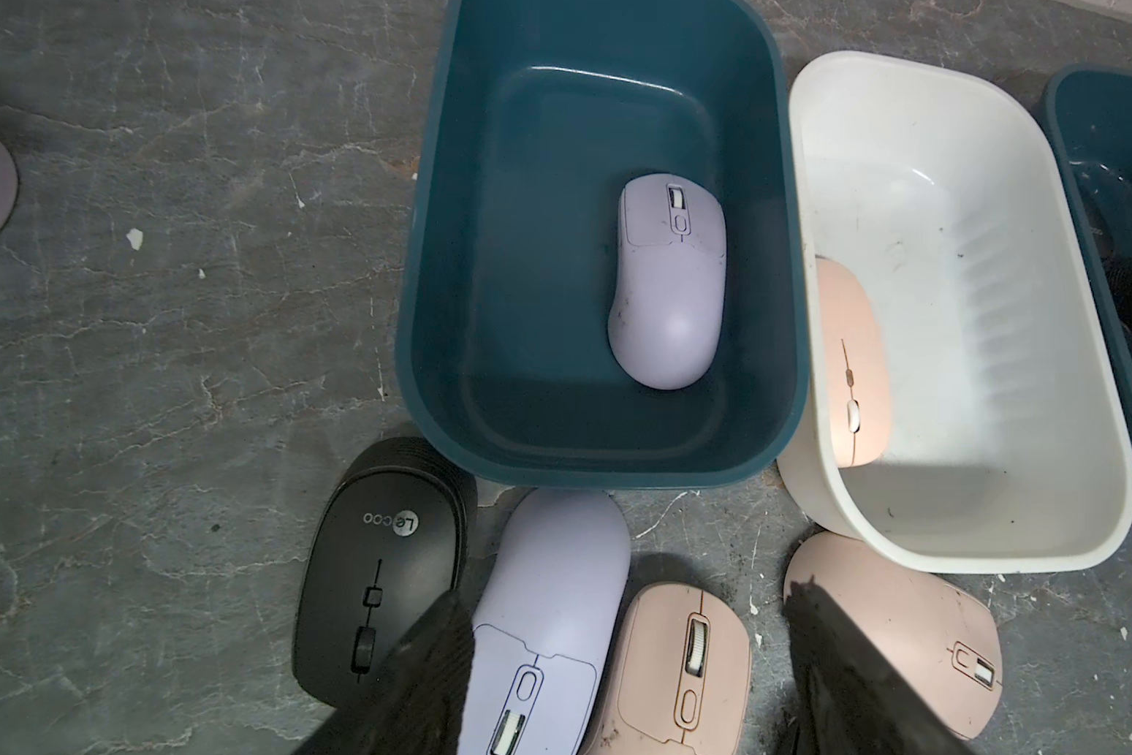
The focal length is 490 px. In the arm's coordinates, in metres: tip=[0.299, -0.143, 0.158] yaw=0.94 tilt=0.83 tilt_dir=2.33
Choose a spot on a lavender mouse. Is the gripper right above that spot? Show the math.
Lavender mouse: at (538, 612)
Where the gripper would land: (576, 578)
Error right in the picture: about -0.015 m
Error up in the picture: about -0.012 m
Picture right, in the arm's axes = (cos(yaw), sin(yaw)) = (cos(0.94), sin(0.94)) = (0.590, 0.808)
Picture up, in the arm's axes = (-sin(yaw), cos(yaw)) = (-0.808, 0.590)
Move = error right * picture right + error up * picture up = -0.015 * (0.590, 0.808) + (-0.012) * (-0.808, 0.590) = (0.001, -0.019) m
Goal = tip + move = (0.299, -0.143) + (0.001, -0.019) = (0.300, -0.162) m
Distance to move = sqrt(0.001^2 + (-0.019)^2) = 0.019 m
Lined up (within 0.02 m)? 0.019 < 0.02, so yes
